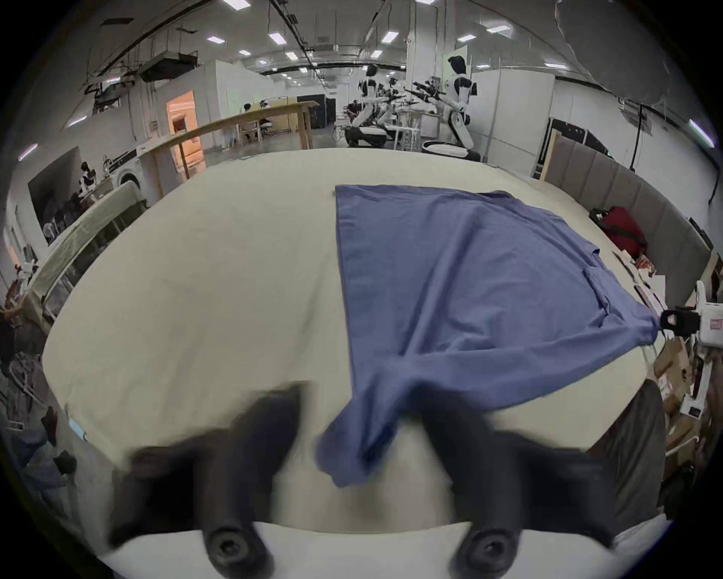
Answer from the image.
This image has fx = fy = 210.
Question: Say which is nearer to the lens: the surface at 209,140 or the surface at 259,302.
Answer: The surface at 259,302

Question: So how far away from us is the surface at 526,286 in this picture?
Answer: Roughly 21.7 centimetres

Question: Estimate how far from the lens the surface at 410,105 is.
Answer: Roughly 305.7 centimetres

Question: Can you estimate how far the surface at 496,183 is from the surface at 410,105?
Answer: Roughly 404.3 centimetres

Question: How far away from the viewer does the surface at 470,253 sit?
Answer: Roughly 26.0 centimetres

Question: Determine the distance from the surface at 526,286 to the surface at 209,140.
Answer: Roughly 750.7 centimetres

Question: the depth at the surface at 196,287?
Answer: Roughly 21.1 centimetres

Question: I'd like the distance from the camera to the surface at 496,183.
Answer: Roughly 59.8 centimetres

